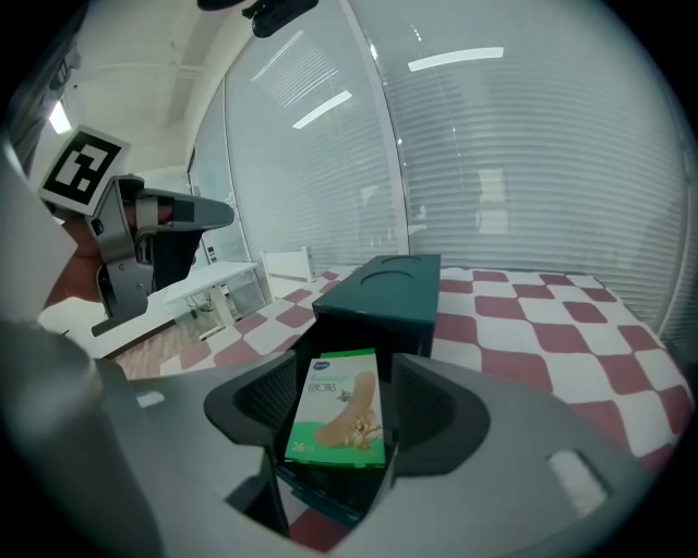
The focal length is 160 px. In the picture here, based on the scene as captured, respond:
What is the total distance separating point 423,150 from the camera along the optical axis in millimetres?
358

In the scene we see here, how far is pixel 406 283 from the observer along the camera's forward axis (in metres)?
0.234

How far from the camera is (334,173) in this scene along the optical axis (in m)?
0.521

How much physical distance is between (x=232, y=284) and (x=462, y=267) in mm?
1876

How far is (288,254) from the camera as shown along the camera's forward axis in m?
0.691

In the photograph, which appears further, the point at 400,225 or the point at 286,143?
the point at 286,143

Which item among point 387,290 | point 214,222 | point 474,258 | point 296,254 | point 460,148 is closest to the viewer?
point 214,222

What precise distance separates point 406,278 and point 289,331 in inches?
8.26

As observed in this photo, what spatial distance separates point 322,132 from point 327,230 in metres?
0.368

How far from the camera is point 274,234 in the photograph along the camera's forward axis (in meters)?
0.830

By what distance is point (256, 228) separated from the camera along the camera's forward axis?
2.962ft

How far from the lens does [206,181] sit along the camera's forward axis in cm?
116.1

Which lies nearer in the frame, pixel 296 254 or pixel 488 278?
pixel 488 278

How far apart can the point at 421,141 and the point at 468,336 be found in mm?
472

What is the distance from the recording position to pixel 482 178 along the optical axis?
0.309m

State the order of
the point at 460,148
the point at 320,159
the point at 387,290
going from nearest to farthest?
the point at 387,290, the point at 460,148, the point at 320,159

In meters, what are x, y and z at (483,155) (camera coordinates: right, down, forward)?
(0.329, -0.296, 0.283)

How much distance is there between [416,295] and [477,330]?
11.8cm

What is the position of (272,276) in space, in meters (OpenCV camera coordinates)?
(-0.393, 0.002, 0.795)

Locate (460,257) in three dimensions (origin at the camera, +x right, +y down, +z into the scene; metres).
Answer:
(0.318, -0.052, 0.419)

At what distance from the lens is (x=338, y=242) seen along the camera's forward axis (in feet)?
2.064

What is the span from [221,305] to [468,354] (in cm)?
123.7

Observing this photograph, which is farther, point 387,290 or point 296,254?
point 296,254
